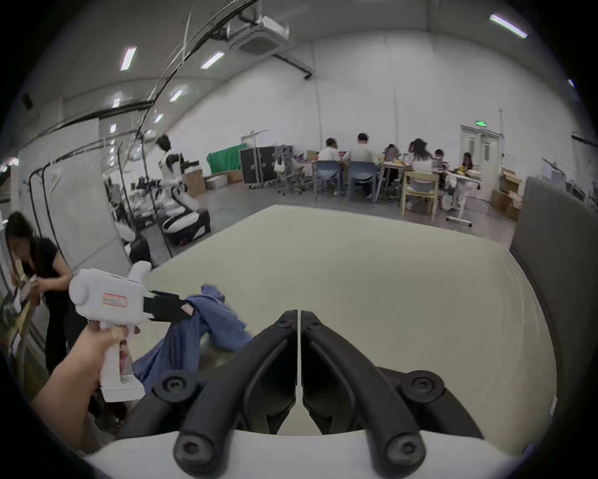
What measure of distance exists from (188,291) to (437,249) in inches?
48.11

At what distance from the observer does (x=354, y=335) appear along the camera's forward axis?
43.9 cm

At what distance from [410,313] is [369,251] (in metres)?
0.386

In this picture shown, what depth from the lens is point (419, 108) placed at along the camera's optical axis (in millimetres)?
3461

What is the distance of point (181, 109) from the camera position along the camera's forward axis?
637.6cm

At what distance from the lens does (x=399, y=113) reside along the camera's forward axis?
386.2cm

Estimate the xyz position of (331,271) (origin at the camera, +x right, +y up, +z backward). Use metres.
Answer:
(0.133, -0.127, -0.707)

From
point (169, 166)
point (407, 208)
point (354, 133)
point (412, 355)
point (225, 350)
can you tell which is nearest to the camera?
point (412, 355)

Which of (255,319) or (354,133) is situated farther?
(354,133)

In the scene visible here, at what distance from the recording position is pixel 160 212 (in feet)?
8.382

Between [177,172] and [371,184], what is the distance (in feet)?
10.713

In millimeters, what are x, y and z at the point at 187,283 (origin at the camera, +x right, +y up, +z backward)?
(-508, -199, -691)

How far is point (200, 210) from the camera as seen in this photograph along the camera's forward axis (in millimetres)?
2370

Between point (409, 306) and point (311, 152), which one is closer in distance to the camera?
point (409, 306)

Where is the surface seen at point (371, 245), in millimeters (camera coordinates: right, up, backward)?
(366, -30, -853)

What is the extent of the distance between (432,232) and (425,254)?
1.033 ft

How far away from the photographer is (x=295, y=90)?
502.6 centimetres

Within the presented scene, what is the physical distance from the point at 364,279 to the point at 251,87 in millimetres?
8764

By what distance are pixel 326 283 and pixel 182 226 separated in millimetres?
2211

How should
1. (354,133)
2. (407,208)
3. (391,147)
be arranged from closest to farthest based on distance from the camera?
(407,208)
(391,147)
(354,133)

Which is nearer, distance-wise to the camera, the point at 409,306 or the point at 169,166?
the point at 409,306

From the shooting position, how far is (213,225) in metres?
2.949

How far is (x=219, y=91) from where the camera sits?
6.358 m
